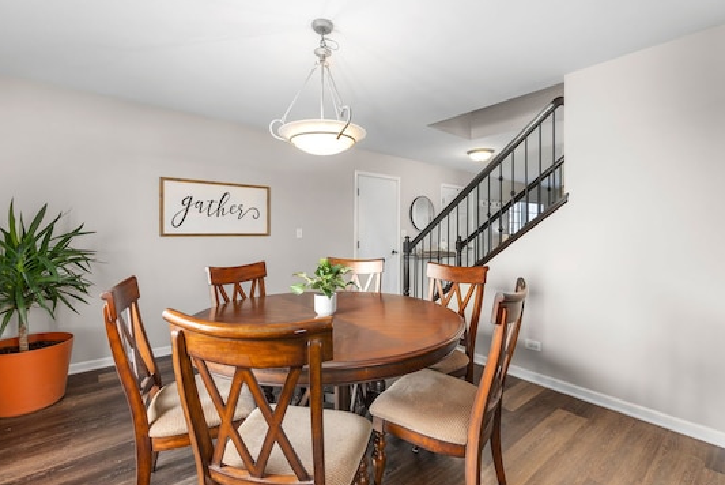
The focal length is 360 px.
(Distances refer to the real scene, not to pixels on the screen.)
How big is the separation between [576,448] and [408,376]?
106 cm

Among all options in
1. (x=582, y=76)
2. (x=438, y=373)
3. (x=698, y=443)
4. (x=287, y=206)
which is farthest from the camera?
(x=287, y=206)

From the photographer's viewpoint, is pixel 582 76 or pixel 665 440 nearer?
pixel 665 440

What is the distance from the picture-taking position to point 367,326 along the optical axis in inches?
65.4

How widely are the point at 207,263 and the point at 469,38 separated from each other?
2.92 metres

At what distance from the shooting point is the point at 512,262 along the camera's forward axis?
287cm

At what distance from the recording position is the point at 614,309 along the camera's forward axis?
238 cm

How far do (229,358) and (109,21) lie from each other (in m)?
2.02

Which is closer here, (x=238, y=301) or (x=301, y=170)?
(x=238, y=301)

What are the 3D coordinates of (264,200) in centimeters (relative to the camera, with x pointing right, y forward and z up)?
(-106, 381, 45)

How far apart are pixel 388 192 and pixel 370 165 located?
50 cm

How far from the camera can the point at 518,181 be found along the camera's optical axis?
7329 mm

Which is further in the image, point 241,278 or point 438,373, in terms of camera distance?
point 241,278

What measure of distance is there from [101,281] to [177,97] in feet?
5.40

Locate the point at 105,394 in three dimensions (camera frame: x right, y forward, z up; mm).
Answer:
(-1806, 2525, -1057)

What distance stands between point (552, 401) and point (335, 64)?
107 inches

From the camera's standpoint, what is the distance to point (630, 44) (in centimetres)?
212

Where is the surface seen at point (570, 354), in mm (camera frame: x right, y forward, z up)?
(1465, 2577, -785)

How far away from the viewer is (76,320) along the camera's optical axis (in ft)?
9.36

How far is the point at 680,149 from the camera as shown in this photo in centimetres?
210

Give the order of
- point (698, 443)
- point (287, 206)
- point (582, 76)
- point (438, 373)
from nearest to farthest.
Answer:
point (438, 373) → point (698, 443) → point (582, 76) → point (287, 206)

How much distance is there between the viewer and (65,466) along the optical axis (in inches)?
70.0

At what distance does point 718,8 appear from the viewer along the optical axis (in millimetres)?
1798
